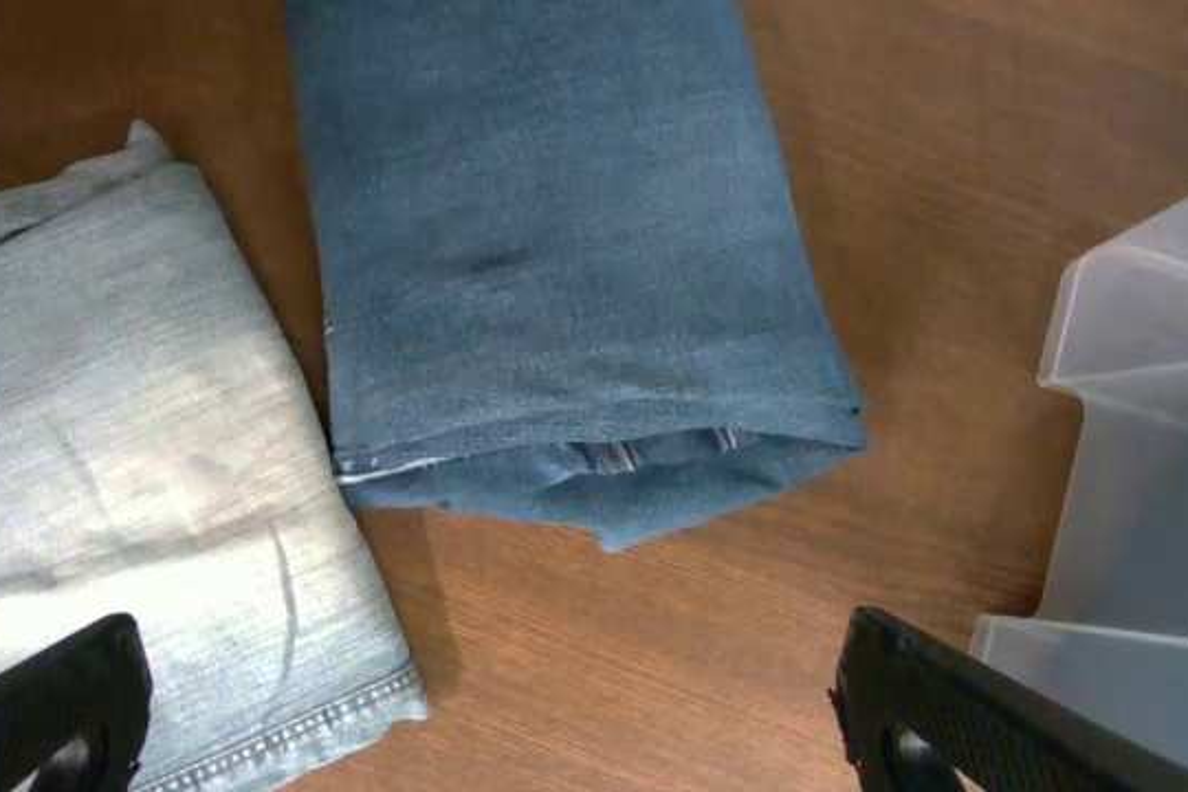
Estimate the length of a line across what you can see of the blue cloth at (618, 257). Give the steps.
Actual size ≈ 18.1 cm
Opposite edges: (327, 288), (800, 239)
Size in the image = √((800 - 327)² + (288 - 239)²) = 476 px
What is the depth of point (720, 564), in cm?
30.1
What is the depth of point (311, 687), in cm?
26.6
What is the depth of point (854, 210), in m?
0.32
